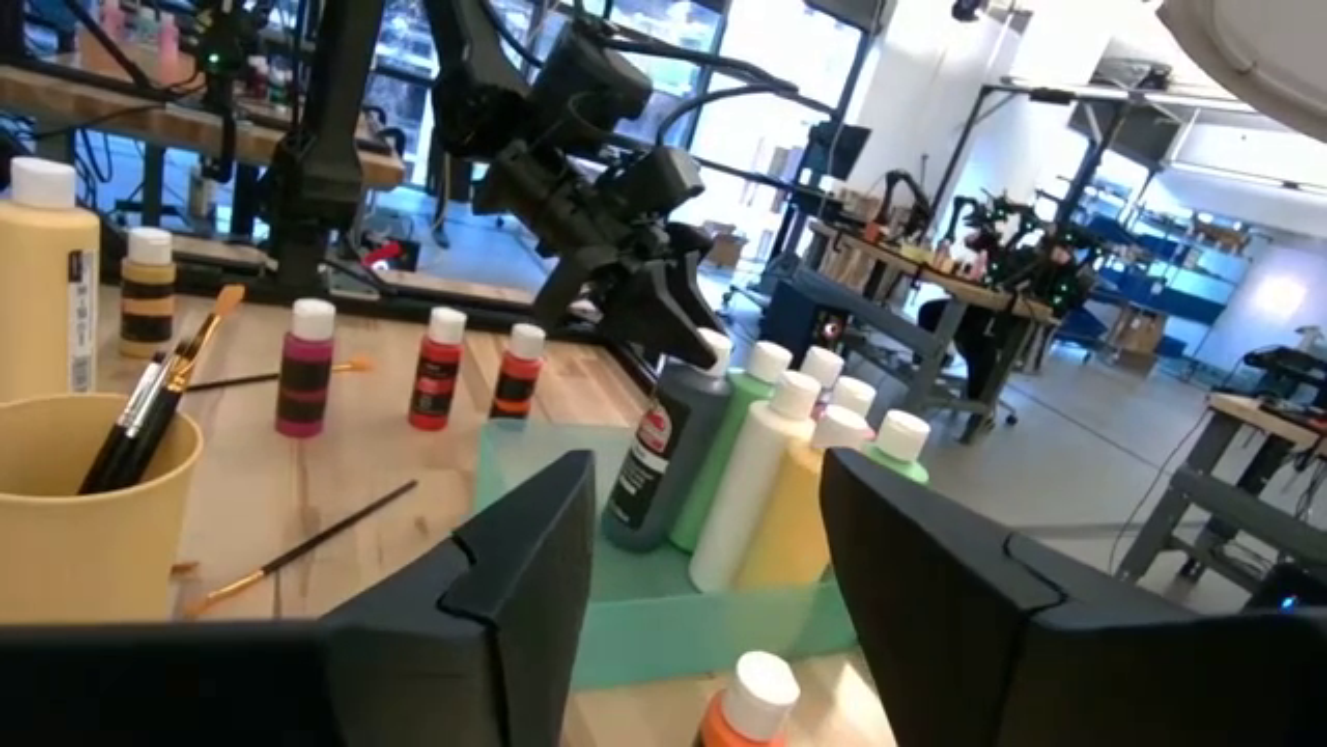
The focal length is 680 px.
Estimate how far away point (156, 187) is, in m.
2.235
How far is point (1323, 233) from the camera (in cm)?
469.1
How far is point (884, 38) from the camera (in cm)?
493.6
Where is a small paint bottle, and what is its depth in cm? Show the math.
Pixel: (312, 345)
Endpoints: (297, 437), (314, 299)
Size in pixels = sqrt((314 - 297)^2 + (437 - 299)^2) = 139 px
Physical size ≈ 10.4 cm
Distance = focal length * physical size / size in pixels = 680 * 10.4 / 139 = 50.9 cm
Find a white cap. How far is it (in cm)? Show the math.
Pixel: (761, 694)
Endpoints: (732, 683), (788, 711)
Size in pixels = sqrt((788 - 732)^2 + (711 - 683)^2) = 63 px
Physical size ≈ 2.3 cm
Distance = focal length * physical size / size in pixels = 680 * 2.3 / 63 = 24.8 cm
